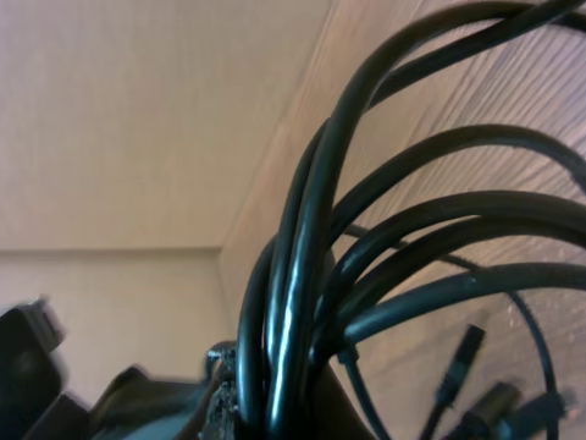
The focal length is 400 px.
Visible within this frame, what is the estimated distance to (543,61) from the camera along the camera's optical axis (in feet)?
0.985

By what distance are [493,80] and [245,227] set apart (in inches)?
24.51

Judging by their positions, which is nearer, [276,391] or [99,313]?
[276,391]

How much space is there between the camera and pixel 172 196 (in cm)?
81.1

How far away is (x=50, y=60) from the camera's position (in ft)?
1.694

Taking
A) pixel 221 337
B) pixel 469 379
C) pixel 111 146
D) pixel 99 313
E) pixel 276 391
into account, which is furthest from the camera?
pixel 221 337

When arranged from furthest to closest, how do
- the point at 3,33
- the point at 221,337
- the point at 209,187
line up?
the point at 221,337 → the point at 209,187 → the point at 3,33

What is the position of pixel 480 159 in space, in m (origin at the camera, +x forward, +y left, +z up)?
(0.352, -0.166, 0.054)

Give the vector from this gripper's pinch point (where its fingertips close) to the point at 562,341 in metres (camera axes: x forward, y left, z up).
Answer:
(0.201, -0.202, -0.056)

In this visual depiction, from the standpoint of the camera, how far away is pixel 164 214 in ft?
2.807

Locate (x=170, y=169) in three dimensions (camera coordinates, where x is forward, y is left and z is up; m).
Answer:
(0.744, 0.232, 0.096)

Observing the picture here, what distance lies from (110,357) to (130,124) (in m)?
0.523

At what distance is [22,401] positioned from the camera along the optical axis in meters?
0.142

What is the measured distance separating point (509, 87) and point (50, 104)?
23.23 inches

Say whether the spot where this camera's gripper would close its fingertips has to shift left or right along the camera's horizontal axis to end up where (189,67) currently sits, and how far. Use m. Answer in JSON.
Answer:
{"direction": "left", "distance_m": 0.151}

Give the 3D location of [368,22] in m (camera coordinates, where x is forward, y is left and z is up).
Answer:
(0.483, -0.092, 0.242)

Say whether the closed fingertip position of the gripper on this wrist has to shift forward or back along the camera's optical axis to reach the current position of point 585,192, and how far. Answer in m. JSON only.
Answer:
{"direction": "forward", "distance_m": 0.185}

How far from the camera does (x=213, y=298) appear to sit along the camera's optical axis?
3.357 ft

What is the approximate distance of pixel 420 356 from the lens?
0.425 m

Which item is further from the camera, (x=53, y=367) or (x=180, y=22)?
(x=180, y=22)

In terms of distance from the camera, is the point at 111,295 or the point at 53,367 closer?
the point at 53,367

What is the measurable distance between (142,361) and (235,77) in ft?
2.116

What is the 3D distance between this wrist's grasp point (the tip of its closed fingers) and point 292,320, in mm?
32

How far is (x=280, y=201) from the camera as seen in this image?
71.8 cm

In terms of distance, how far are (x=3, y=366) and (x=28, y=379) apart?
12mm

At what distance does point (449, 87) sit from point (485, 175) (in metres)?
0.095

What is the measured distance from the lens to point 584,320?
0.282 metres
